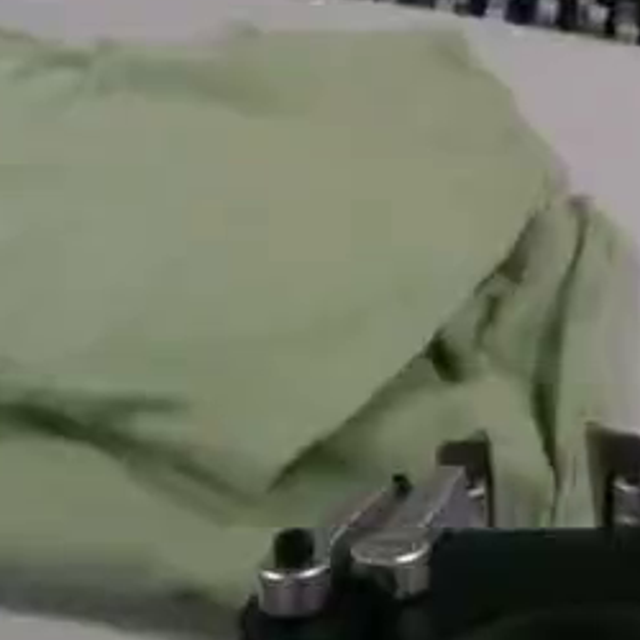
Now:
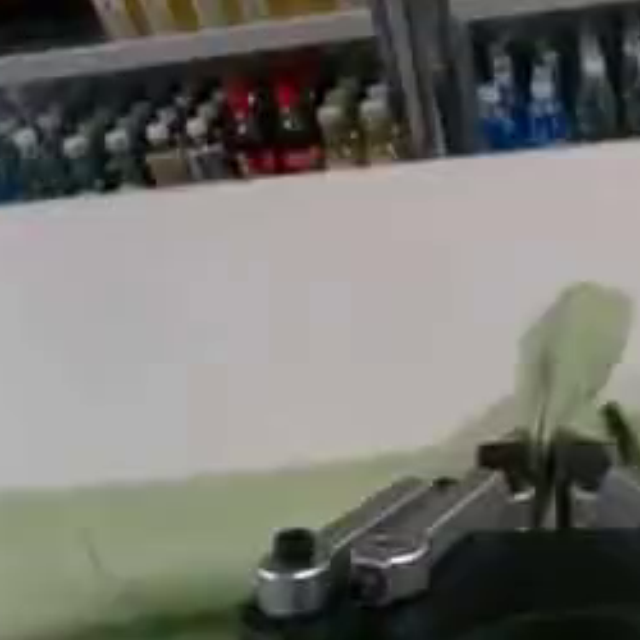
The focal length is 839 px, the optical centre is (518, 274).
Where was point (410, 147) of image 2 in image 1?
hidden
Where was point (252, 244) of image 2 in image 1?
[243, 27]
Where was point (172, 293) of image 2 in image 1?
[169, 44]
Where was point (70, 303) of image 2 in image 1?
[69, 28]
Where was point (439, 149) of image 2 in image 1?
hidden
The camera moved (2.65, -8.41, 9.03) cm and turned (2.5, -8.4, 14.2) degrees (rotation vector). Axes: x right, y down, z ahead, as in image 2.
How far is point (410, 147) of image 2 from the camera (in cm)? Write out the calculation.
Same point in image 1: hidden, so can't triangulate
Depth by eye ≈ 123.1 cm
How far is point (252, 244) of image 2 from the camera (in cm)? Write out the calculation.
Same point in image 1: (243, 27)
Lens distortion: small
Without the rotation = (243, 27) rotated by (-2.5, 8.4, -14.2) degrees = (330, 131)
Disparity in y = 131 - 244 = -113 px
Pixels from centre = 131 - 274 = -143 px
Depth = (focal length × move down - pixels from centre × move ahead) / disparity = (839 × (-8.41) - (-143) × 9.03) / (-113) = (-7055.99 - (-1291.29)) / (-113) = -5764.7 / (-113) = 51.0 cm
